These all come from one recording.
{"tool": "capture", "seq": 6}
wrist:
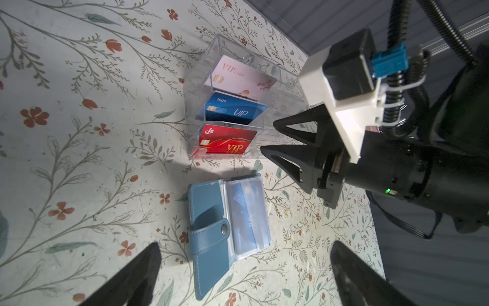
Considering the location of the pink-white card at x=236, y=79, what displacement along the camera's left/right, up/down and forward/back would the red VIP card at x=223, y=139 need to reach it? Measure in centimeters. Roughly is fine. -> 2 centimeters to the right; 7 centimeters up; 2 centimeters back
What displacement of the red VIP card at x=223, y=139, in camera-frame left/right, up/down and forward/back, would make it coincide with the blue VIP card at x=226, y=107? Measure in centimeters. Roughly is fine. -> 1 centimeter to the right; 4 centimeters up; 2 centimeters back
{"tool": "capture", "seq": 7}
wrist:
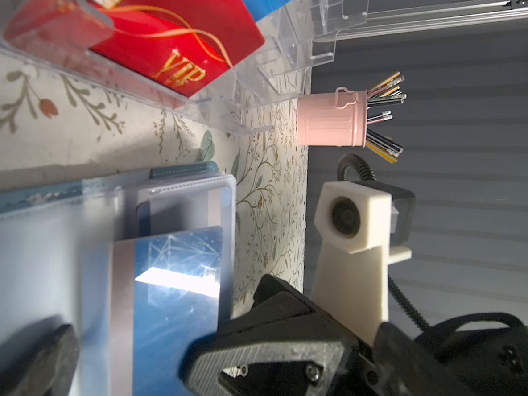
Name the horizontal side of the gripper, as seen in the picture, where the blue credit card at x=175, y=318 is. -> Left
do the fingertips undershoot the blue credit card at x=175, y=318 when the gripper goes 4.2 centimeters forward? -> No
